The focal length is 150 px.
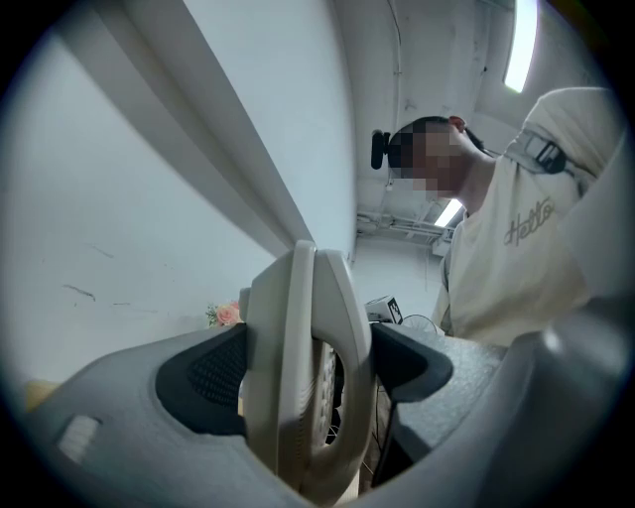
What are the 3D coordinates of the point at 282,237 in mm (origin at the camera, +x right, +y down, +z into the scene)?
(-183, -80, 809)

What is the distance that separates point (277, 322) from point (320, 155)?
813 millimetres

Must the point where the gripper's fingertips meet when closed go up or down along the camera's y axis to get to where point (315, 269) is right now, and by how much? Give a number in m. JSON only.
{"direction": "up", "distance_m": 0.042}

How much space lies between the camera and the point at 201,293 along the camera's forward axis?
0.406 metres

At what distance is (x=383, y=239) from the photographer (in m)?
3.208

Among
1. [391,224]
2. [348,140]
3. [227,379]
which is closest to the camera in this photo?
[227,379]

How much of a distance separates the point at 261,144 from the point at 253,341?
43.4 cm

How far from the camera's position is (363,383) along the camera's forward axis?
2.83 inches

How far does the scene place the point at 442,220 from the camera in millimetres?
1860

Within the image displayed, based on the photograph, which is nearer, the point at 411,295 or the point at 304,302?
the point at 304,302

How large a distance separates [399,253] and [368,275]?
0.845 m

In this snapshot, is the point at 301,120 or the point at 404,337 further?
the point at 301,120

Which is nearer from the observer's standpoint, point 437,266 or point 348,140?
point 348,140

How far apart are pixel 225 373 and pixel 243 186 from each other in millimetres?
573

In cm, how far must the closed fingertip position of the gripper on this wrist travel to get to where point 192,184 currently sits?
47.3

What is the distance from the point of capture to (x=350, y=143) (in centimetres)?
131.2

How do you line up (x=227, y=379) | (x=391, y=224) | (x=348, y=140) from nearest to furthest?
1. (x=227, y=379)
2. (x=348, y=140)
3. (x=391, y=224)

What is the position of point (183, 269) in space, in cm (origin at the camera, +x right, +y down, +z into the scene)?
(-37.4, 4.9, 34.1)

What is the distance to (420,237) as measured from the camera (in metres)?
2.835

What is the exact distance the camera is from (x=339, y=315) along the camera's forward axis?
88mm

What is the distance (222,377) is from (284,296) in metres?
0.067

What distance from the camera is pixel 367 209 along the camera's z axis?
2.602 meters

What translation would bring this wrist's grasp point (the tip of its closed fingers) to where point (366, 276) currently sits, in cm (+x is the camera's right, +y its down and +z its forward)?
(103.8, 44.4, 286.2)

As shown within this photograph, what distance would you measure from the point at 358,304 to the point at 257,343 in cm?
7.7

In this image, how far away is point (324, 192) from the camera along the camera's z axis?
84.5cm

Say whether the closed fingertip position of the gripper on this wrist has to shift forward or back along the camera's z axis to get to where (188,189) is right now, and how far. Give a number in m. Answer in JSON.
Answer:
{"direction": "forward", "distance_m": 0.205}

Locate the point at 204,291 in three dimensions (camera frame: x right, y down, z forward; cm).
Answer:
(-36.1, 12.8, 41.7)
